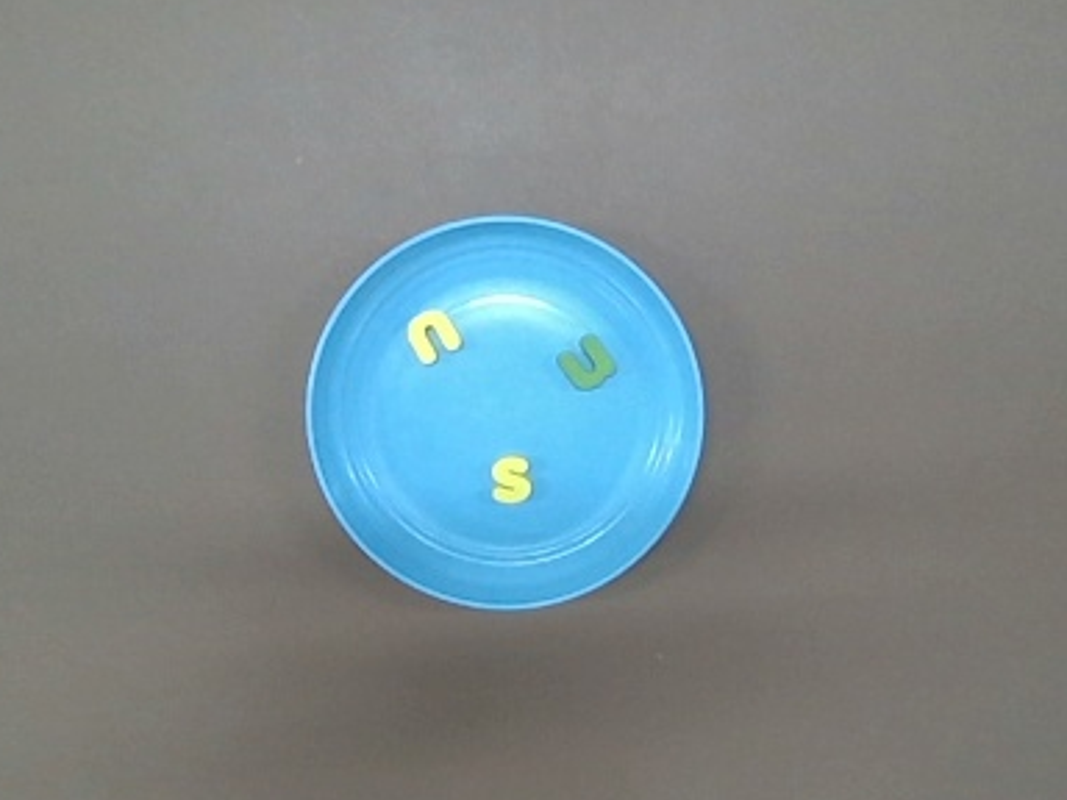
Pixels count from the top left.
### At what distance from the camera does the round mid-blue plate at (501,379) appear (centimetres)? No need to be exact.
55 cm or so.

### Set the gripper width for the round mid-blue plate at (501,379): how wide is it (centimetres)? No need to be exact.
Best guess: 20 cm.

